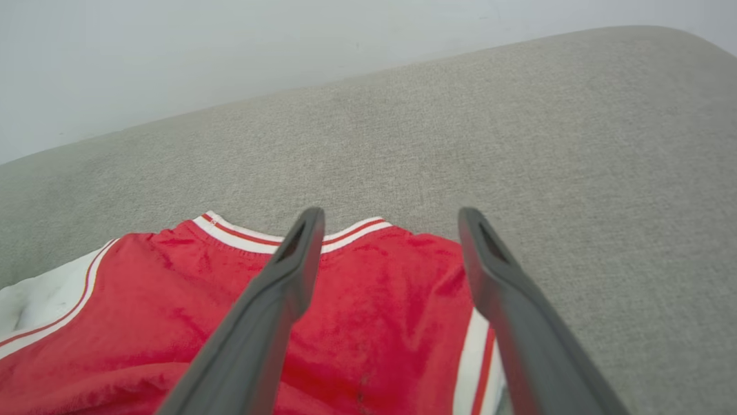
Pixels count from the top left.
* **sensor-to-spot at (604, 360) distance (centimeters):** 15
* **viewer distance to the spot at (590, 174) (centimeters):** 21
* **the spot at (402, 89) depth estimate (centimeters):** 34
* **more distant: the spot at (348, 93) or the spot at (76, 282):** spot at (348, 93)
